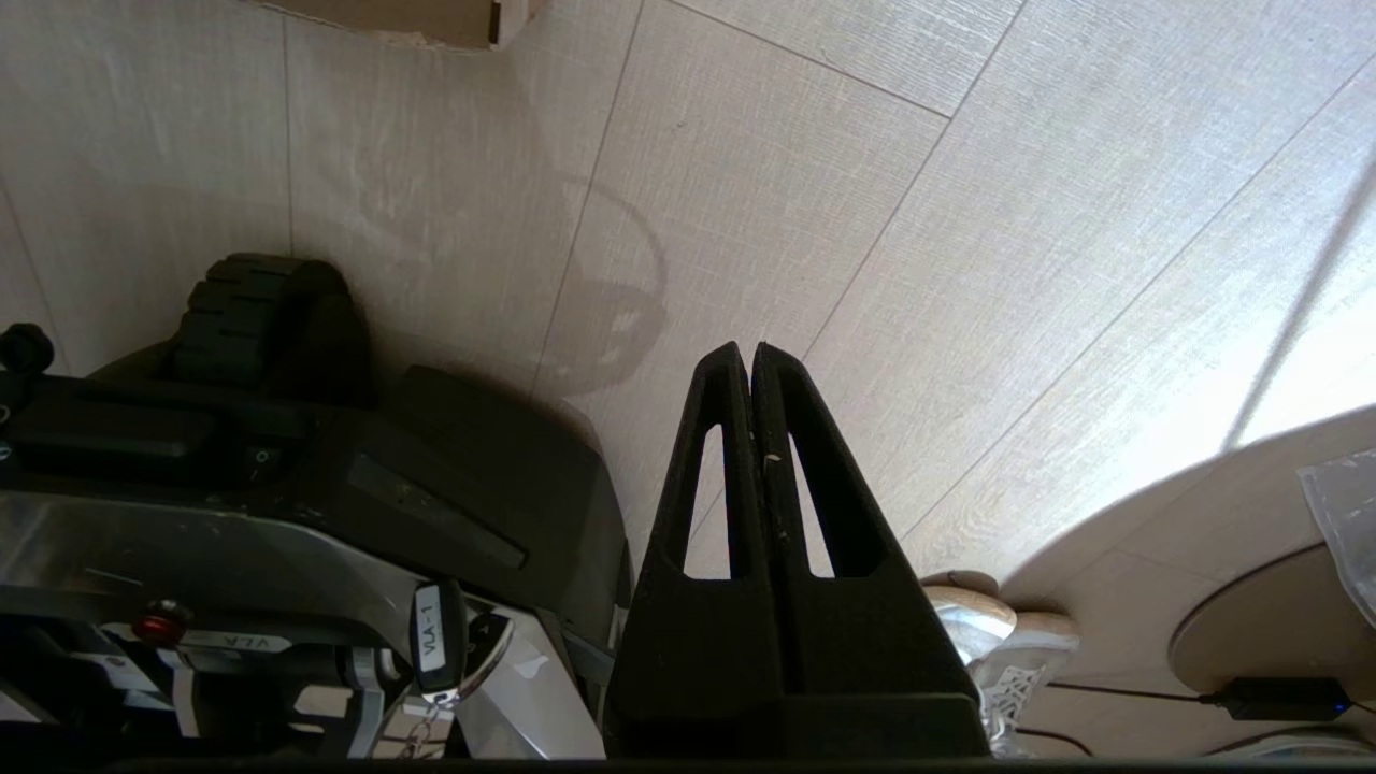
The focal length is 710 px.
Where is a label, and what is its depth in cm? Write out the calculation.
Location: (427, 595)
Opposite edges: (425, 587), (432, 670)
Apparent size = sqrt((432 - 425)**2 + (670 - 587)**2) = 83 px
Actual size ~ 4.0 cm
Distance = focal length * actual size / apparent size = 710 * 4.0 / 83 = 34.2 cm
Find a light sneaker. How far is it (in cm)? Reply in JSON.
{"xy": [976, 616], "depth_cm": 71.5}
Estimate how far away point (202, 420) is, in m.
0.363
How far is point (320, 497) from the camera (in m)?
0.348
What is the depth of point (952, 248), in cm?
49.1
